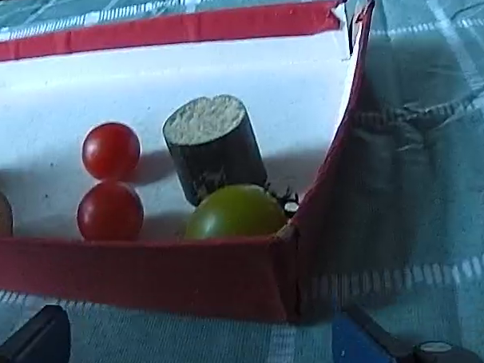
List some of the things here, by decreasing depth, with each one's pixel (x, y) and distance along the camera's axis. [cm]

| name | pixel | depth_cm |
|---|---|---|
| red cherry tomato | [111, 150] | 25.7 |
| red cherry tomato | [111, 210] | 21.5 |
| green tomato | [242, 210] | 18.0 |

